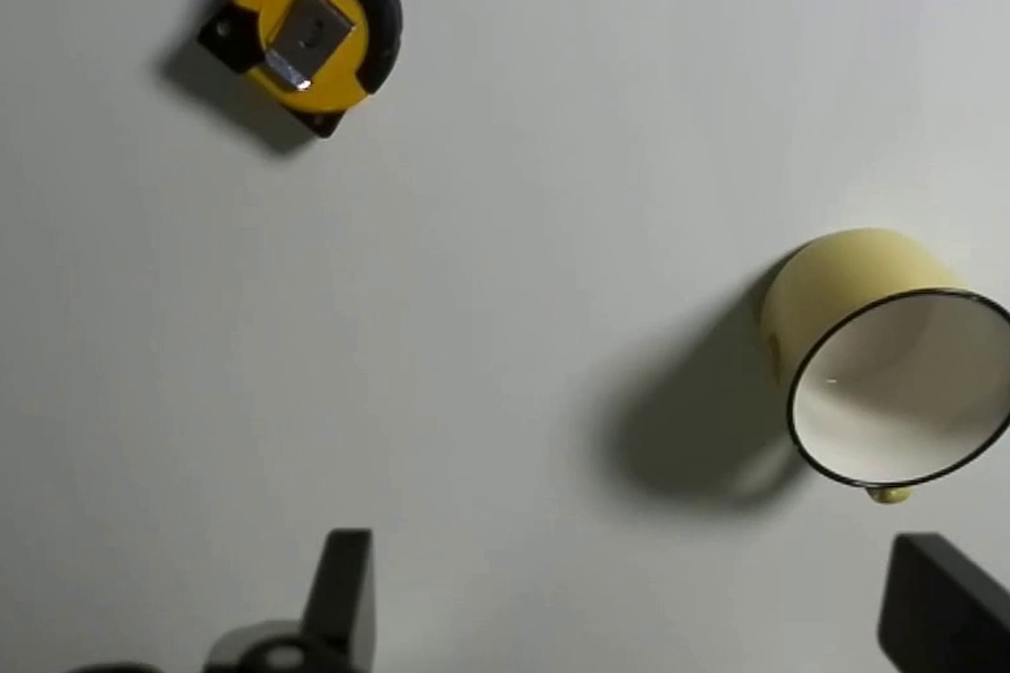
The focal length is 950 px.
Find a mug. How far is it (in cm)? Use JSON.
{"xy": [898, 352], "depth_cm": 46.7}
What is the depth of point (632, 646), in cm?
60.4
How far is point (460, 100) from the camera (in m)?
0.418
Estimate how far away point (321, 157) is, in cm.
43.5
